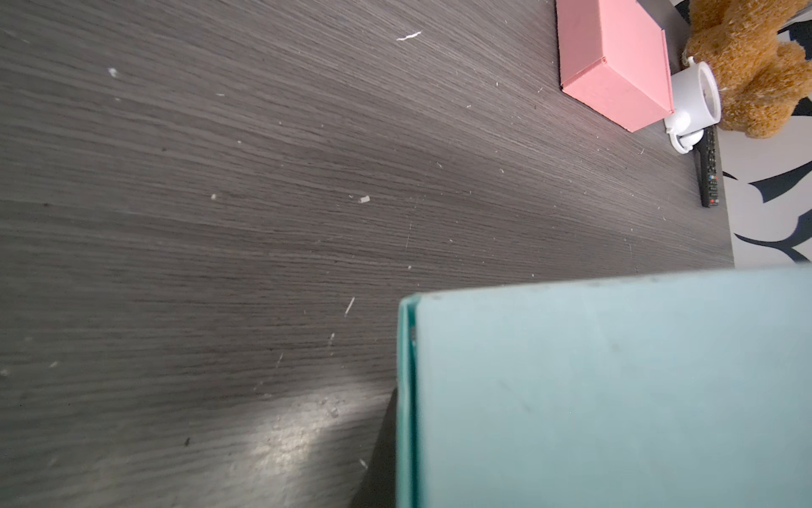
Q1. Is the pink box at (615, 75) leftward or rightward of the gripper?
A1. right

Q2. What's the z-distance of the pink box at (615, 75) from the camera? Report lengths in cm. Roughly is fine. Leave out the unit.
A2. 26

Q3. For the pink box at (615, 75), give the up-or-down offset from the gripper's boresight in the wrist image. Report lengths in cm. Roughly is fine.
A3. 10 up

